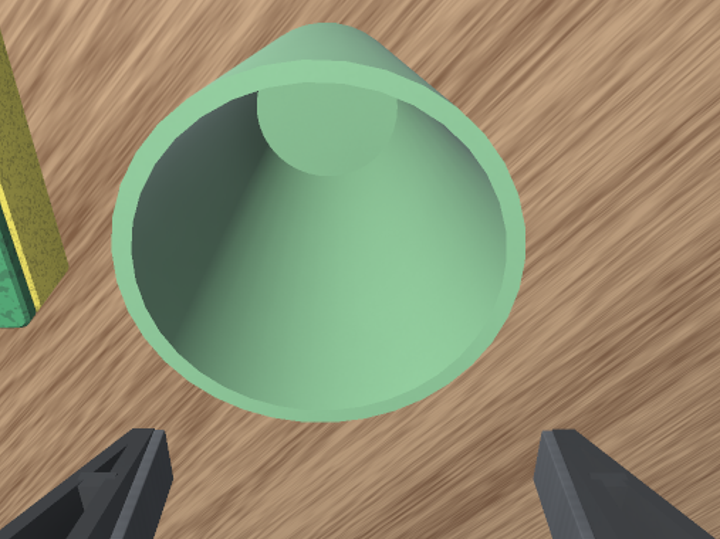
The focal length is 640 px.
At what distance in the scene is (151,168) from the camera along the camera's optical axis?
0.303 feet

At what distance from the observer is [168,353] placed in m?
0.109

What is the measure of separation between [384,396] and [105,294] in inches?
5.18

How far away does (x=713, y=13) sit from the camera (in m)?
0.174

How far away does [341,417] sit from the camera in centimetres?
11.7

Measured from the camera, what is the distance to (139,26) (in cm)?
17.1

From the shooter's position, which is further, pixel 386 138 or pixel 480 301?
pixel 386 138

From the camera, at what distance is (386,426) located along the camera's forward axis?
0.246 m

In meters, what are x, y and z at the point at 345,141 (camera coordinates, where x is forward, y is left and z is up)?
(0.185, 0.004, 0.037)

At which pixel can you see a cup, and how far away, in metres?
(318, 233), 0.164 metres

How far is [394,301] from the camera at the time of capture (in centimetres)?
13.6

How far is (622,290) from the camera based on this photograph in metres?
0.218

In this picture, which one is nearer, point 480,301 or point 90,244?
point 480,301

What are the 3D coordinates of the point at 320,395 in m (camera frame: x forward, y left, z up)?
(0.119, 0.007, -0.023)

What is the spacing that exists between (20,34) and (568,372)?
0.207m

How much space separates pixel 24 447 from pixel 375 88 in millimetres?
225

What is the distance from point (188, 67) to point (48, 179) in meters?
0.056
